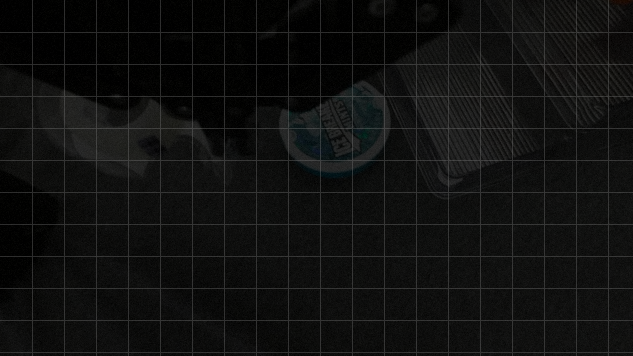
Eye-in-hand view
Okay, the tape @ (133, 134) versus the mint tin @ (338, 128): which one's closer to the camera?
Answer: The tape.
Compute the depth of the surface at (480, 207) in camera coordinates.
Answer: About 26 centimetres.
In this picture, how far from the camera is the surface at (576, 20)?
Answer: About 31 centimetres.
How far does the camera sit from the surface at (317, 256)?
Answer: About 26 centimetres.
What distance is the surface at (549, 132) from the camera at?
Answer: About 28 centimetres.
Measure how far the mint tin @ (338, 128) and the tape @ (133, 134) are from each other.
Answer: About 15 centimetres.
